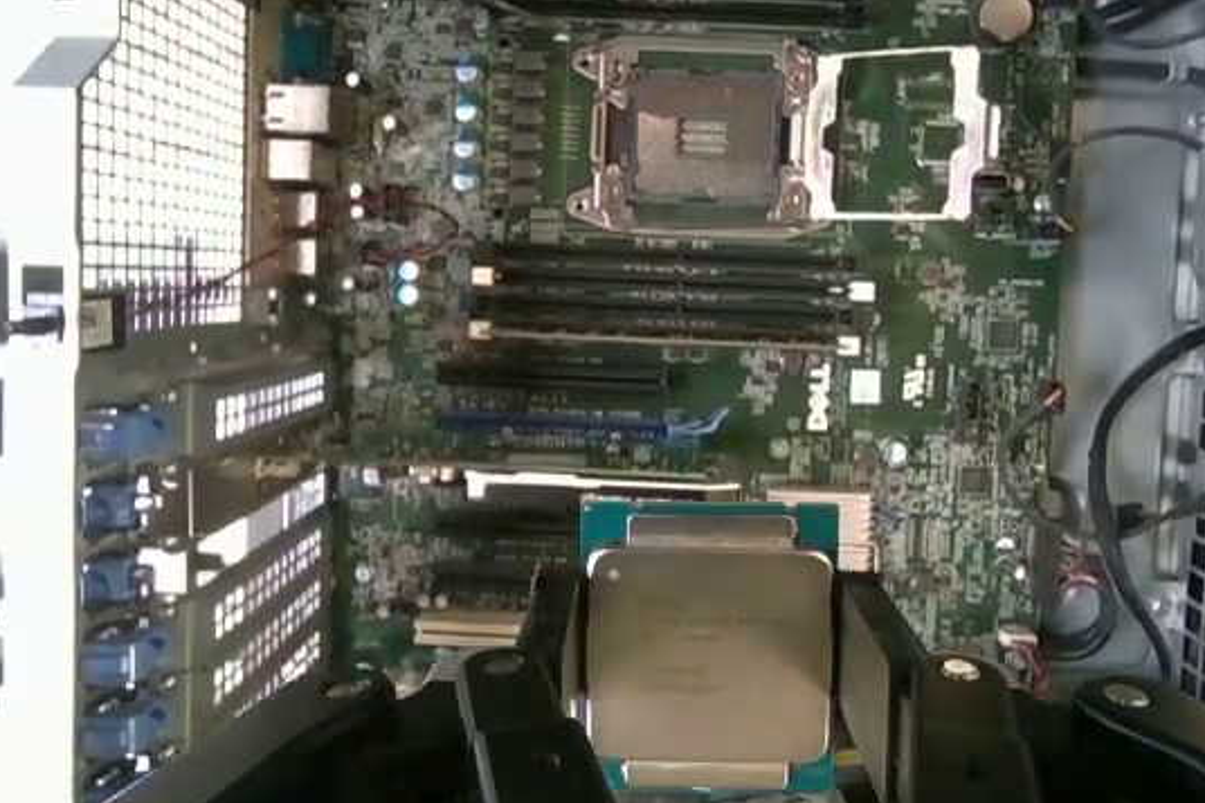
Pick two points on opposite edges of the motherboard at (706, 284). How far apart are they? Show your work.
Physical size ≈ 29.0 cm
Edge pixels: (324, 284), (1057, 284)
Size in pixels = 1057 - 324 = 733 px
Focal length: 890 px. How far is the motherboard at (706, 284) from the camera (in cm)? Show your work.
Depth = focal length · physical size / size in pixels = 890 · 29.0 / 733 = 35.2 cm
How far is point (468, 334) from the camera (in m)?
0.353
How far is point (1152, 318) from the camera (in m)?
0.366
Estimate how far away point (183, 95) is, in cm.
27.2
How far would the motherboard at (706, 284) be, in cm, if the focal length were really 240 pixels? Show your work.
Depth = focal length · physical size / size in pixels = 240 · 29.0 / 733 = 9.5 cm
